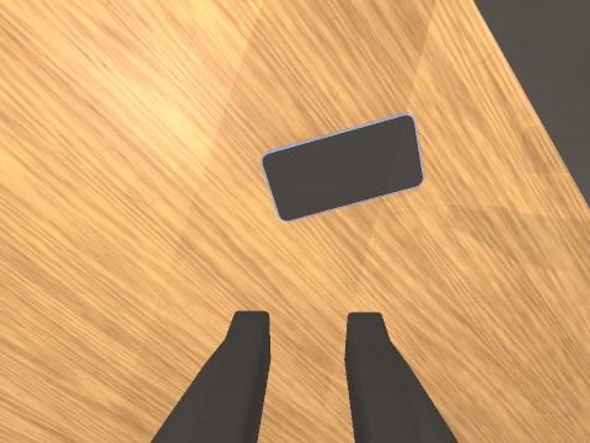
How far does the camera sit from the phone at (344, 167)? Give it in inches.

I'd say 12 in.

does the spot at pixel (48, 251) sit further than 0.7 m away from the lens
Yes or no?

No

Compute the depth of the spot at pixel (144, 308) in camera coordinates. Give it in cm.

Estimated at 38 cm.

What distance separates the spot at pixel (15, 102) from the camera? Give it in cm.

It's about 31 cm away.

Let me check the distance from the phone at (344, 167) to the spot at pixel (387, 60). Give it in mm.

Straight line: 105 mm.

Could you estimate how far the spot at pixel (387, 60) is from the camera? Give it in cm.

Roughly 28 cm.

